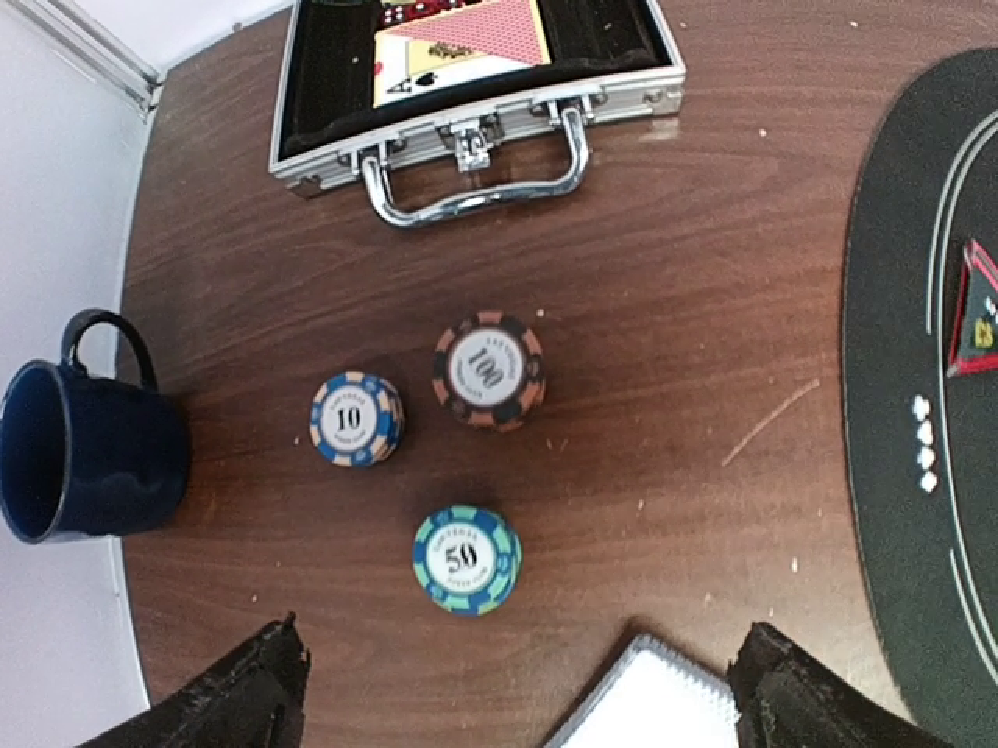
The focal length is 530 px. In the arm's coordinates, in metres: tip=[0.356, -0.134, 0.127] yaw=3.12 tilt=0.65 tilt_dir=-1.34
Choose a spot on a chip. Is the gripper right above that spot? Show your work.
Chip: at (465, 549)
Where the gripper would land: (570, 575)
Error right in the image ≈ -0.038 m
Error up in the image ≈ 0.012 m
Image right, in the arm's axes = (cos(yaw), sin(yaw)) = (cos(3.12), sin(3.12)) = (-1.000, 0.022)
Image up, in the arm's axes = (-sin(yaw), cos(yaw)) = (-0.022, -1.000)
Move = error right · image right + error up · image up = -0.038 · (-1.000, 0.022) + 0.012 · (-0.022, -1.000) = (0.038, -0.013) m
Target = tip + move = (0.356, -0.134) + (0.038, -0.013) = (0.394, -0.147) m
Length of the move = √(0.038² + (-0.013)²) = 0.040 m
Lined up (within 0.02 m)? 0.040 ≥ 0.02, so no
